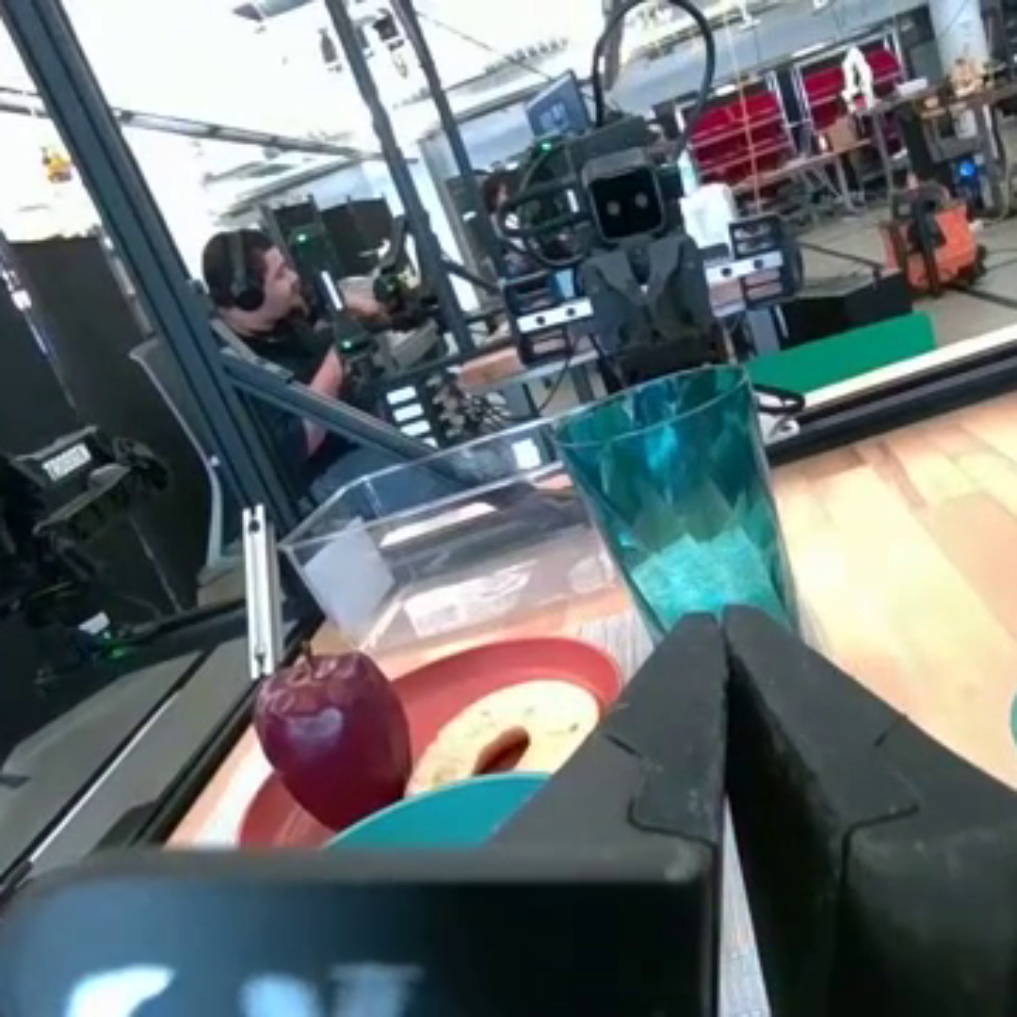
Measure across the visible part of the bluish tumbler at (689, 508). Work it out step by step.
Real size ≈ 7.3 cm
Edges: (601, 527), (769, 492)
Size in the image = √((769 − 601)² + (527 − 492)²) = 172 px
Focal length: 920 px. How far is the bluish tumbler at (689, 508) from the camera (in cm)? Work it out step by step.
Distance = focal length × real size ÷ size in the image = 920 × 7.3 ÷ 172 = 39.0 cm
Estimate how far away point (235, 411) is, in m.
0.76
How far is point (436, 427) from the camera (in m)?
2.34
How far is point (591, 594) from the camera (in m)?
0.63
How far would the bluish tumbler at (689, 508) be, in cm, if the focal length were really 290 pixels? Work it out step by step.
Distance = focal length × real size ÷ size in the image = 290 × 7.3 ÷ 172 = 12.3 cm
